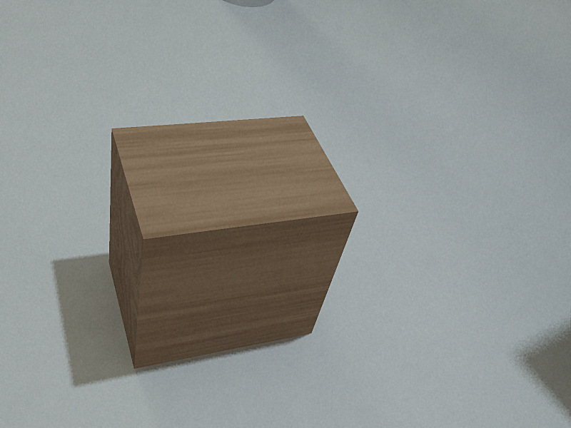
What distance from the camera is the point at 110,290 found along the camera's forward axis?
9.61 inches

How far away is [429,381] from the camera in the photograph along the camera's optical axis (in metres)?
0.243

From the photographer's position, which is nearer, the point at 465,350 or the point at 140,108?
the point at 465,350

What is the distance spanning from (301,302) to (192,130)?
0.224ft

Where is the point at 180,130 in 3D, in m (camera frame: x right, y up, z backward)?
(-0.033, 0.027, -0.214)

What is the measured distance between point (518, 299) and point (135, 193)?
17.1 cm

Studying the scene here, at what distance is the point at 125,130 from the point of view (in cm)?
20.9

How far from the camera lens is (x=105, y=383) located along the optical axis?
21.8 cm

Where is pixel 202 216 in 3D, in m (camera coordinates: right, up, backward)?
(-0.023, -0.001, -0.189)

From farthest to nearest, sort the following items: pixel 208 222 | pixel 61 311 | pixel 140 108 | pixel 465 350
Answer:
pixel 140 108, pixel 465 350, pixel 61 311, pixel 208 222

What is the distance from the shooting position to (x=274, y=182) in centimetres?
20.5

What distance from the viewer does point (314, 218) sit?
19.9 cm

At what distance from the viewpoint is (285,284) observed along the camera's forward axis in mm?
219

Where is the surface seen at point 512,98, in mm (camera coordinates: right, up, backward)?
(133, 68, -395)

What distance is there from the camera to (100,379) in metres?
0.219

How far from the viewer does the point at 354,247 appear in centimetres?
28.4

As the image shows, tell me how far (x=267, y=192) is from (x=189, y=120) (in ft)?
0.433

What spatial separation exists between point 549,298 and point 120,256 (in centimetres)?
17.9

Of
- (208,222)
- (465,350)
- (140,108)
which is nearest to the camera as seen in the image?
(208,222)

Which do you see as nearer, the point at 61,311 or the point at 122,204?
the point at 122,204

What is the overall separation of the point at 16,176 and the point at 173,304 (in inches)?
4.36

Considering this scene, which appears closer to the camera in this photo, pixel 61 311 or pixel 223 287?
pixel 223 287

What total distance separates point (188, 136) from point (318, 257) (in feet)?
0.185
